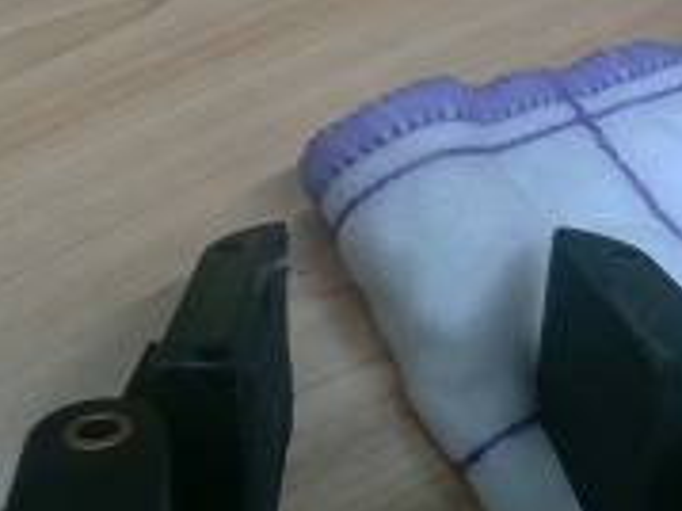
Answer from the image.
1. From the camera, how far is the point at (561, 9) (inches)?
Around 6.0 in.
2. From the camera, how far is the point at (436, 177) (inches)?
Around 3.9 in.
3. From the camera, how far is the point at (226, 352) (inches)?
Around 2.9 in.
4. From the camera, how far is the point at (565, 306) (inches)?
Around 3.4 in.
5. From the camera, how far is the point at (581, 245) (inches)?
Around 3.4 in.
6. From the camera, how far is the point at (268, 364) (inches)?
Around 3.3 in.
